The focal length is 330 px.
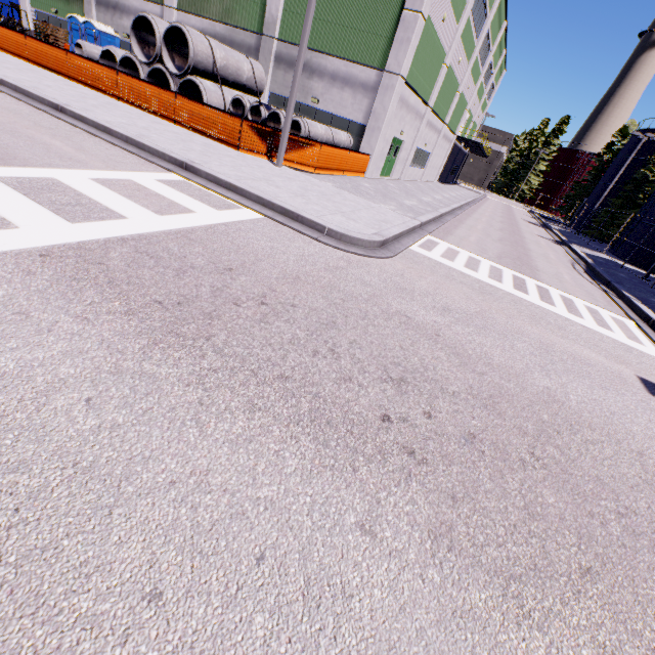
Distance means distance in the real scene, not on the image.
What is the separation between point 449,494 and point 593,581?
3.60 feet

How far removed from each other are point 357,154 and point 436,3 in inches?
343

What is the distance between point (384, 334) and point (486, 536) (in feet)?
8.50

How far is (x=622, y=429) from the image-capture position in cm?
431

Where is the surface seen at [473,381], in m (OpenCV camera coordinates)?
(1.87, 0.69, 4.20)

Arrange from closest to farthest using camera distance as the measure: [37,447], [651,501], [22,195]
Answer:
1. [37,447]
2. [651,501]
3. [22,195]

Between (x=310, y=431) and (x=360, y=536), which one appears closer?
(x=360, y=536)

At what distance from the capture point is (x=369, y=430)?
2.96 metres

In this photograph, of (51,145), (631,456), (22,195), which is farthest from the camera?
(51,145)

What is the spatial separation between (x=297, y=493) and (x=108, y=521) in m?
1.10

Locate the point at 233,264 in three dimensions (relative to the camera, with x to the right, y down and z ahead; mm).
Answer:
(-1408, -947, 4926)

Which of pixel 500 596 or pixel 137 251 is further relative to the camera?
pixel 137 251

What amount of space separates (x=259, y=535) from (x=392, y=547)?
878 mm

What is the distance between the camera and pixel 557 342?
6.31 meters

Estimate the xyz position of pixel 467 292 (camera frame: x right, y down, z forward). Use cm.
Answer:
(309, -78, 725)

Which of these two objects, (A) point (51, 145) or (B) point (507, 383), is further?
(A) point (51, 145)

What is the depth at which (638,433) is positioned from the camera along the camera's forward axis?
434cm

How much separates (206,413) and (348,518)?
1308mm

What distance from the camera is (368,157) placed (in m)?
18.7

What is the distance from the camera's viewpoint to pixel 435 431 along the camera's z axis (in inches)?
126

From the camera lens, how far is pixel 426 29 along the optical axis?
57.2ft

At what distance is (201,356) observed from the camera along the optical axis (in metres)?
3.09

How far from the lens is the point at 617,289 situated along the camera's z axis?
1245 centimetres
